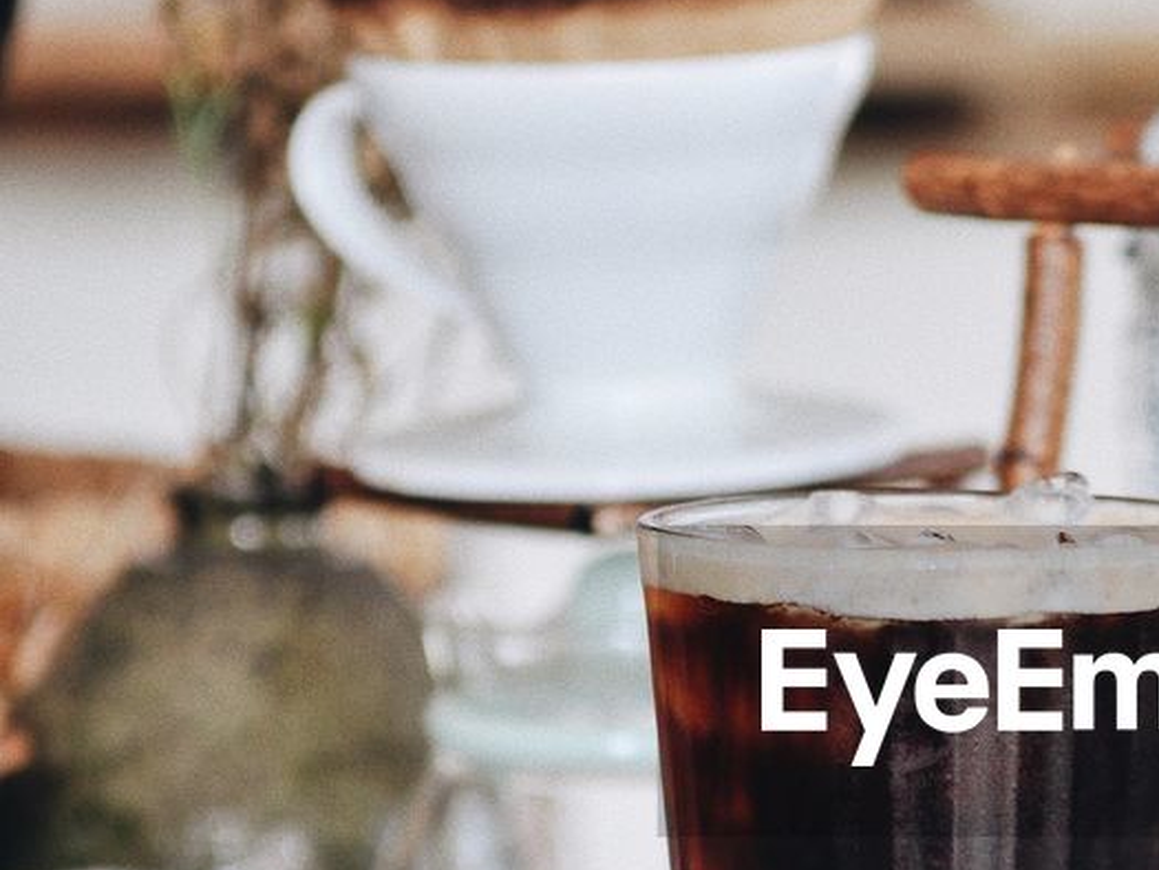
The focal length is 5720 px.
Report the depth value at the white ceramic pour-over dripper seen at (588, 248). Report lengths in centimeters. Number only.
106.8

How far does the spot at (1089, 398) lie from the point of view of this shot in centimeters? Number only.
108.6

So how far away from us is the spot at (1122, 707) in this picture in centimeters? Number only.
85.1

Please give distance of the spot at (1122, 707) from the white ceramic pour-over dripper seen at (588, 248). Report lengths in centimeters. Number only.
25.0

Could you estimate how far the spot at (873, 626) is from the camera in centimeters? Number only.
84.1

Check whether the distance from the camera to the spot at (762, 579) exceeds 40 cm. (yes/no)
yes

